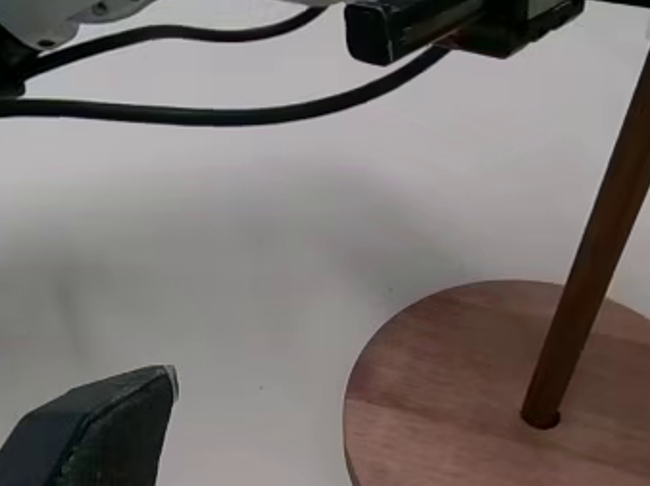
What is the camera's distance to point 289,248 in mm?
350

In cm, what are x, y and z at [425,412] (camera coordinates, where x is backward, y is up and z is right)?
(-26.5, -6.0, 3.6)

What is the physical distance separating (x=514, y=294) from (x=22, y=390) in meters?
0.197

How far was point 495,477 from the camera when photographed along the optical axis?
24.4 centimetres

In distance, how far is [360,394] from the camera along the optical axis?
0.887ft

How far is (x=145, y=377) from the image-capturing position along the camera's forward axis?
95mm

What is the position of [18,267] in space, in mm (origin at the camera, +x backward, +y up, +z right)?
(-344, -12, -136)

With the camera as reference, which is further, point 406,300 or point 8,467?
point 406,300

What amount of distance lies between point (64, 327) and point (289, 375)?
0.097 meters

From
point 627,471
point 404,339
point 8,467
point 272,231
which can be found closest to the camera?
point 8,467

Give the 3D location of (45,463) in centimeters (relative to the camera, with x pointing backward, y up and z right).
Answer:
(-6.9, -2.0, -2.6)

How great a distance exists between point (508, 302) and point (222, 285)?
122mm

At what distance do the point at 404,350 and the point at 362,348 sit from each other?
2.3cm

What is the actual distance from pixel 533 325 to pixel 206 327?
0.132 meters

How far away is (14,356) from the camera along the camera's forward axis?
0.303 metres

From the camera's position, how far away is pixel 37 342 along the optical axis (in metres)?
0.308

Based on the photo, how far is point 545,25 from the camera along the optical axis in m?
0.205

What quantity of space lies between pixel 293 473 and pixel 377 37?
0.155 metres

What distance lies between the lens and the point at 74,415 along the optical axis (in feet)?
0.254

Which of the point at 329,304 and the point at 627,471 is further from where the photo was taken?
the point at 329,304

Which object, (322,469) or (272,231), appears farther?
(272,231)

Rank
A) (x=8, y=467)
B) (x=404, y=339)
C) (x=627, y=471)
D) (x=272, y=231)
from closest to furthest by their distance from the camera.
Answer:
(x=8, y=467), (x=627, y=471), (x=404, y=339), (x=272, y=231)

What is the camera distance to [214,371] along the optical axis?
0.294m
